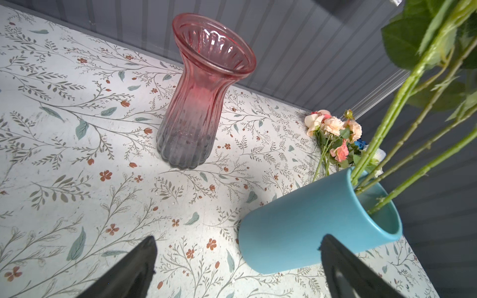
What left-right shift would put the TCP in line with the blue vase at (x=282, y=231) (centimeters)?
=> 5.5 centimeters to the right.
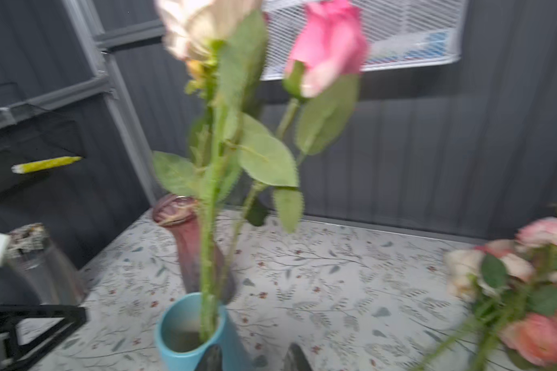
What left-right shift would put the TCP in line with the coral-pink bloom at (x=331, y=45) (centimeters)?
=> 4.2 centimeters to the right.
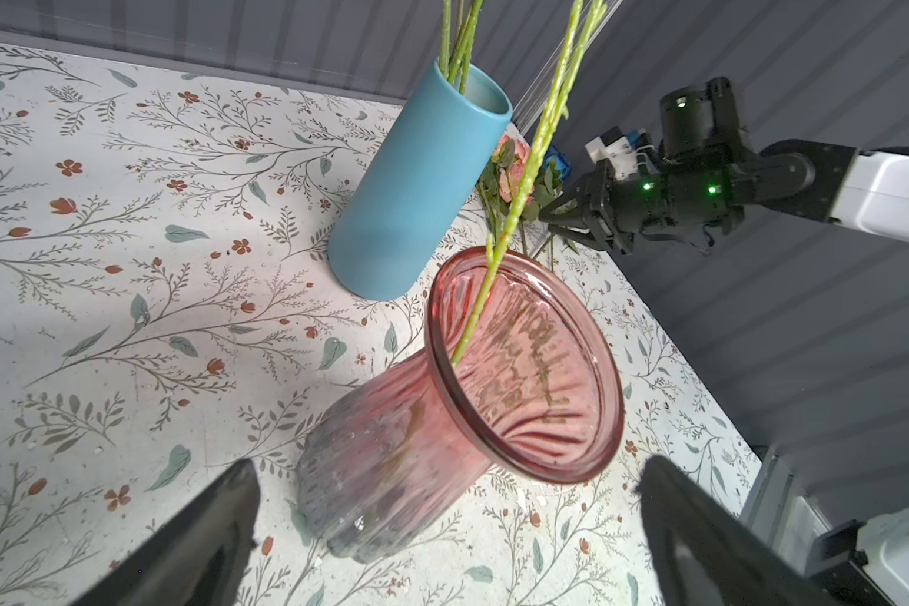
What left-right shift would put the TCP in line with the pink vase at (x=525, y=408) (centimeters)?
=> 3.8 centimeters to the right.
